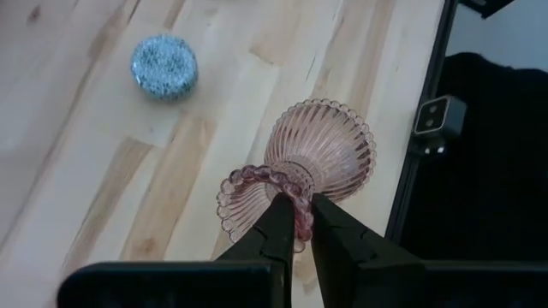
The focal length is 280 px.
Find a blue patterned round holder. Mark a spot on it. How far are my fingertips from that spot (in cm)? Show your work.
Where the fingertips would meet: pixel (301, 205), depth ≈ 11.0 cm
Blue patterned round holder: pixel (164, 65), depth ≈ 30.4 cm
Forward = object depth - fingertip depth = 30.4 - 11.0 = 19.4 cm
Right of the fingertips ≈ -13.3 cm
Down from the fingertips ≈ -12.0 cm
Total distance = √(forward² + right² + down²) = √(19.4² + (-13.3)² + (-12.0)²) = 26.4 cm
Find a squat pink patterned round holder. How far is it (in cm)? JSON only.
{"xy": [320, 154], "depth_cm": 13.7}
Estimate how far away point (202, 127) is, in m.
0.347
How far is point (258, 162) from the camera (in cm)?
36.1
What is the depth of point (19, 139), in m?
0.285
